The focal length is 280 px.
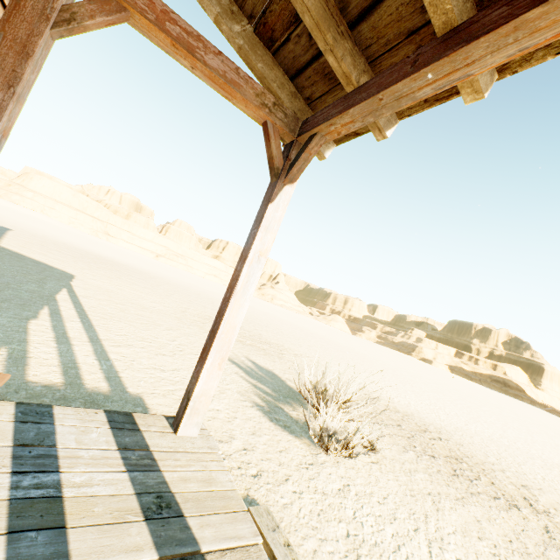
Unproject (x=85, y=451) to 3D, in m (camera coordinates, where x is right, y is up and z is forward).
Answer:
(-1.18, -1.04, 1.69)

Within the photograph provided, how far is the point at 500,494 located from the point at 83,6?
7.84 m

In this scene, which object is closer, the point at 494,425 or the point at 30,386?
the point at 30,386

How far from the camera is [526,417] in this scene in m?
26.1

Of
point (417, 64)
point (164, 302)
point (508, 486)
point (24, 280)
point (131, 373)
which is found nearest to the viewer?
point (417, 64)

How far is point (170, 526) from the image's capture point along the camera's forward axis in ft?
4.67

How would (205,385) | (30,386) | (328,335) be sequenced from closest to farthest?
(205,385) → (30,386) → (328,335)

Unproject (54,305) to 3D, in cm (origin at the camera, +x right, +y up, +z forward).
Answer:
(-456, -52, 567)

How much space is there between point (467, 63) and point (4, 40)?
2361mm

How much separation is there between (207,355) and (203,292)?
25.4 metres

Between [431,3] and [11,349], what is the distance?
4.96 meters

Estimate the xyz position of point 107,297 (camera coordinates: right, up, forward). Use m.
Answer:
(-5.10, -0.53, 8.27)

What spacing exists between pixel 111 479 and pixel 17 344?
3.14 metres

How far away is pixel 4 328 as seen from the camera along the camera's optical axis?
12.7 feet

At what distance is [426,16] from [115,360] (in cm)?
497

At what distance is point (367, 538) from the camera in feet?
8.26

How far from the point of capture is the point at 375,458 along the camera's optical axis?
14.0 feet

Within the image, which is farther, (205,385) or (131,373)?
(131,373)

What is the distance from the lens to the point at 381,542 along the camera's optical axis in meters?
2.54

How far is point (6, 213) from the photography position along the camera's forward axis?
31188 millimetres

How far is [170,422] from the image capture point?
92.3 inches

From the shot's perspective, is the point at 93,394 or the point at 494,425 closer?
the point at 93,394

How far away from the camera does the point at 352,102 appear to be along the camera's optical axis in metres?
1.87
